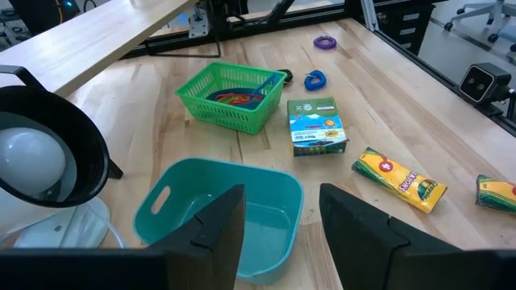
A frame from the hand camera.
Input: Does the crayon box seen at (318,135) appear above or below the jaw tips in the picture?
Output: Above.
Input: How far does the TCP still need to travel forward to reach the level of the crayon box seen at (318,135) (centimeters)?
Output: 23.7 centimeters.
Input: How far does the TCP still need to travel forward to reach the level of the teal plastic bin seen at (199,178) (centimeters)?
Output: 18.0 centimeters.
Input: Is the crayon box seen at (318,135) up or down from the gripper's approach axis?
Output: Down.
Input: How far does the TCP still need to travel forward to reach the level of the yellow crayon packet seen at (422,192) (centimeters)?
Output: 15.0 centimeters.
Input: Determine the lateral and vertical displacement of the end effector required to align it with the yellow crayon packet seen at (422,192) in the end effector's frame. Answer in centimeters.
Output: 16.3 centimeters to the right / 8.5 centimeters down.
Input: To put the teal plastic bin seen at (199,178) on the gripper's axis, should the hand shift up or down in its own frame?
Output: Down.
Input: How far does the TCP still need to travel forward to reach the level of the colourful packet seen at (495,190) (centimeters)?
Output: 14.1 centimeters.
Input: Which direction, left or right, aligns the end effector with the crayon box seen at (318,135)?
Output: Right.
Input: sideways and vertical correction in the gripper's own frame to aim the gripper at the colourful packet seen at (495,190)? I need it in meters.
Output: 0.234 meters to the right / 0.078 meters down.
